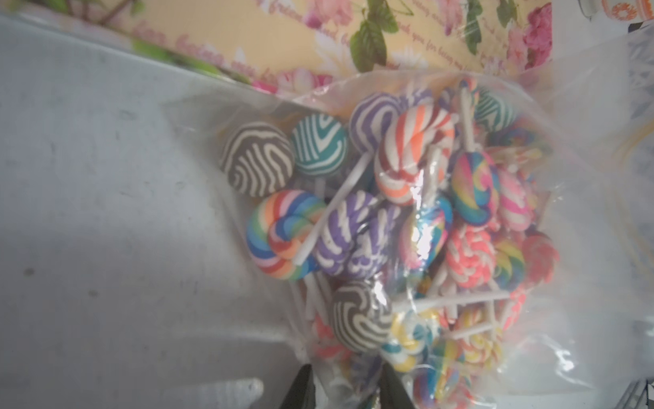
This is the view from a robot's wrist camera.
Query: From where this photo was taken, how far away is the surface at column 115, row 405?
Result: Around 6.8 centimeters
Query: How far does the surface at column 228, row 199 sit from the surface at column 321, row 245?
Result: Around 3.3 centimeters
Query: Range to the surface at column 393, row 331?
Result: Around 8.2 centimeters
